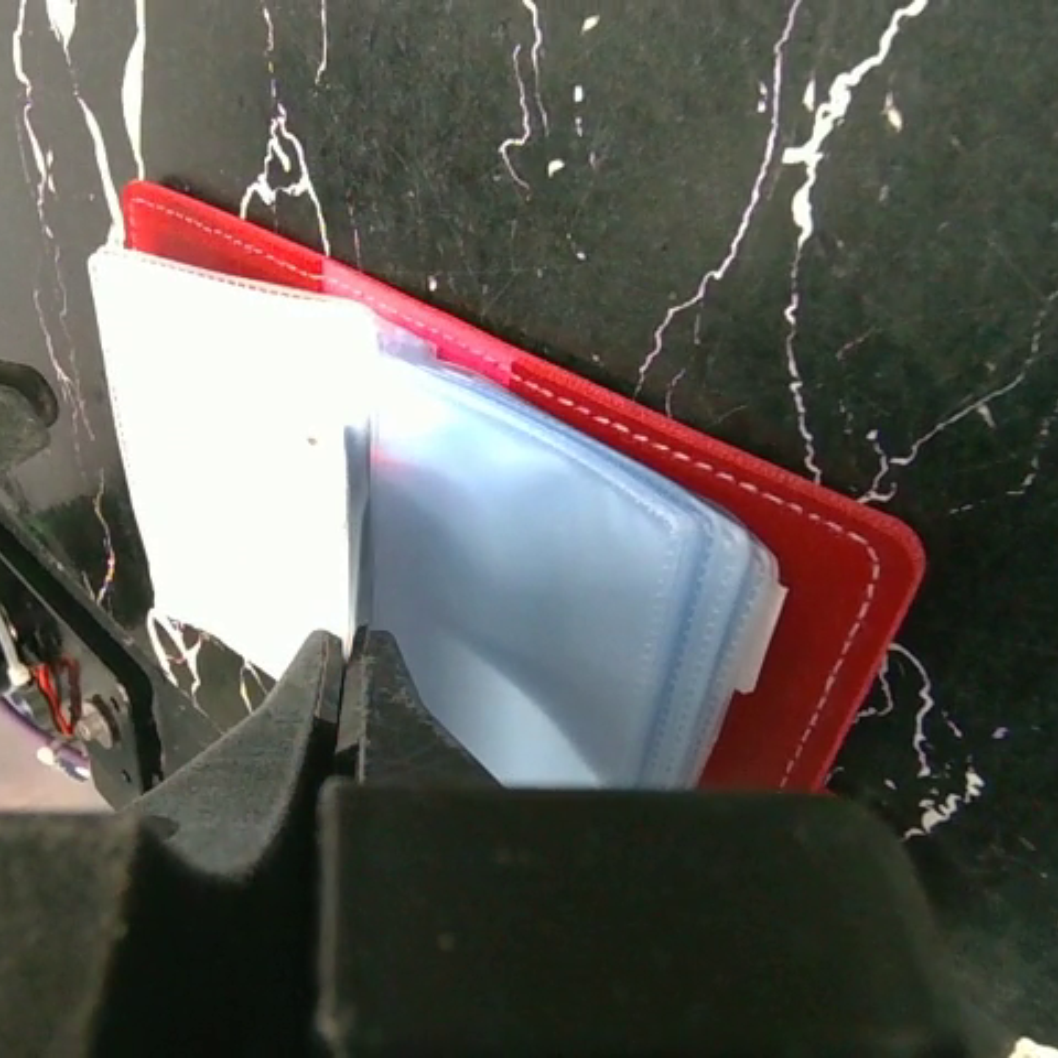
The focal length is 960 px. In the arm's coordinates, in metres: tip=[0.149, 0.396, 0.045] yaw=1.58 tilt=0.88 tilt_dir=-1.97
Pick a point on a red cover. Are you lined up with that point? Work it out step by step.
Red cover: pixel (847, 552)
Going straight down, the gripper lands at: (415, 614)
Gap right in the image ~ 0.059 m
Gap up in the image ~ 0.035 m
Image right, in the arm's axes = (cos(yaw), sin(yaw)) = (cos(1.58), sin(1.58)) = (-0.009, 1.000)
Image up, in the arm's axes = (-sin(yaw), cos(yaw)) = (-1.000, -0.009)
Move = gap right * image right + gap up * image up = 0.059 * (-0.009, 1.000) + 0.035 * (-1.000, -0.009) = (-0.036, 0.059) m
Target = tip + move = (0.149, 0.396) + (-0.036, 0.059) = (0.113, 0.455) m
Length of the move = sqrt((-0.036)**2 + 0.059**2) = 0.069 m
Lined up (within 0.02 m)? 0.069 >= 0.02, so no
